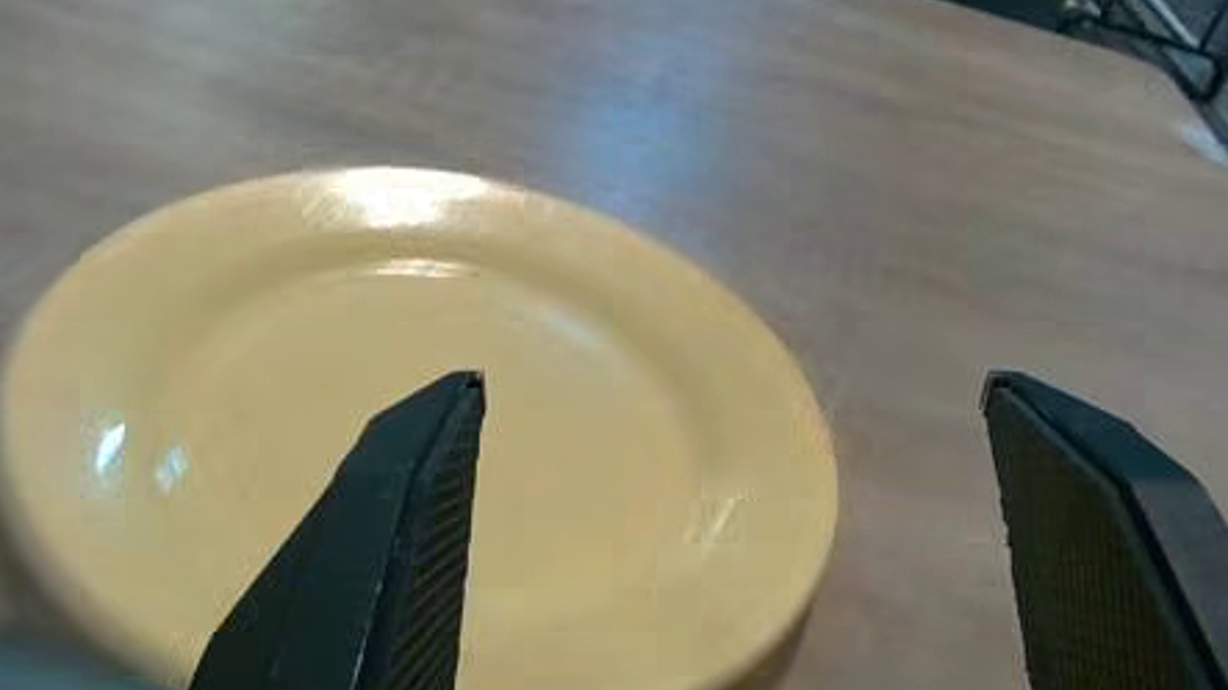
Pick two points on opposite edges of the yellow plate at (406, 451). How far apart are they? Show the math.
Actual span ≈ 18.8 cm
Opposite edges: (10, 354), (823, 553)
Apparent span = sqrt((823 - 10)^2 + (553 - 354)^2) = 837 px
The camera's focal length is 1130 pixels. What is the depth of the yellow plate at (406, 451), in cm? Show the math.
Depth = focal length * actual span / apparent span = 1130 * 18.8 / 837 = 25.4 cm
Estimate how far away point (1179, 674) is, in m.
0.070
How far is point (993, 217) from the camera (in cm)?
48.4
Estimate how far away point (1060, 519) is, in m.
0.090
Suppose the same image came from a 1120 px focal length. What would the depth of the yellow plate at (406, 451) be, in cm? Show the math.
Depth = focal length * actual span / apparent span = 1120 * 18.8 / 837 = 25.2 cm
